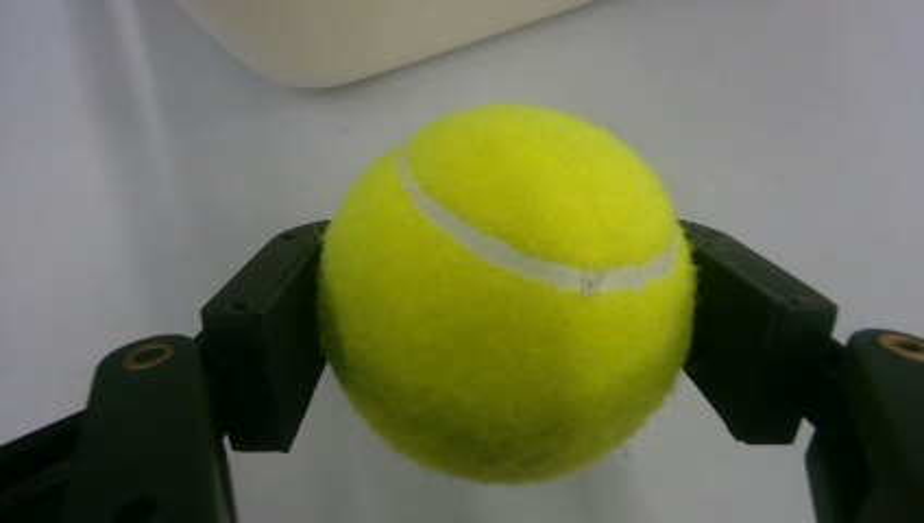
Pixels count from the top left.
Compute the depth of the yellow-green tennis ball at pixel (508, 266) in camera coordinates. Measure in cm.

~6.8 cm

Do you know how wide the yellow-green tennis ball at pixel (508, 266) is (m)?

~0.063 m

